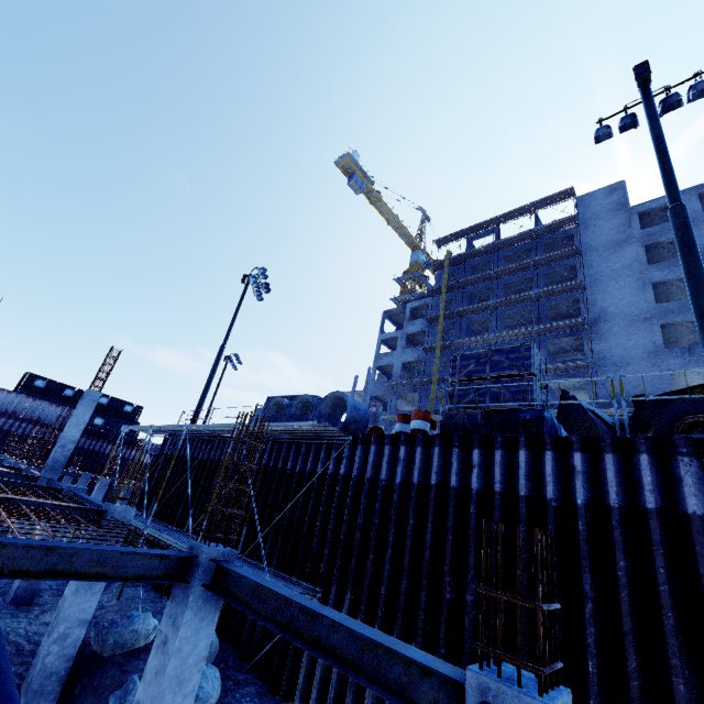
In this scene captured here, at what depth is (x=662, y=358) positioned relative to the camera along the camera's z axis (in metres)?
26.4

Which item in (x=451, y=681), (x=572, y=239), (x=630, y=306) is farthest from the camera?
(x=572, y=239)

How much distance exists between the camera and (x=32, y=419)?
1396 inches

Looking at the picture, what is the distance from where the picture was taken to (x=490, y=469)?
7840 millimetres

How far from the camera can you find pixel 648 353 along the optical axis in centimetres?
2708

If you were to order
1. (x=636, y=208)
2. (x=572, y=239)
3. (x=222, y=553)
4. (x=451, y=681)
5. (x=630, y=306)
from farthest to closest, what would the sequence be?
(x=572, y=239)
(x=636, y=208)
(x=630, y=306)
(x=222, y=553)
(x=451, y=681)

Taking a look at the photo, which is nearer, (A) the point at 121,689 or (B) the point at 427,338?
(A) the point at 121,689

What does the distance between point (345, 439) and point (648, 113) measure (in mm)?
12797

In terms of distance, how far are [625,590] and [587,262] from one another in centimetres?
3539

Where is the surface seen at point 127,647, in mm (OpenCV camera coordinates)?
(-5602, 7355, 8766)

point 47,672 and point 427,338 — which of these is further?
point 427,338

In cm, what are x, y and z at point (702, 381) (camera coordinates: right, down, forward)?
(2701, 225, 2714)

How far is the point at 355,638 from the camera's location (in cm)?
378

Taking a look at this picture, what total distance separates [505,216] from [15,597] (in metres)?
47.6

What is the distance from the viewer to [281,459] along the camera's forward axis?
12.4 meters

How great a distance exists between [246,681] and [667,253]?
1659 inches

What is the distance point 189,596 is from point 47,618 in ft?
30.0

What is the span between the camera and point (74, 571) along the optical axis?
15.3 feet

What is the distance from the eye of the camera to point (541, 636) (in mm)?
2688

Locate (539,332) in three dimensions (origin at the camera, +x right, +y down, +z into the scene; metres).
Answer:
(17.47, -1.79, 32.78)

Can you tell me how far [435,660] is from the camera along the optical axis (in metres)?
3.29

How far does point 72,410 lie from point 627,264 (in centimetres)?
5661
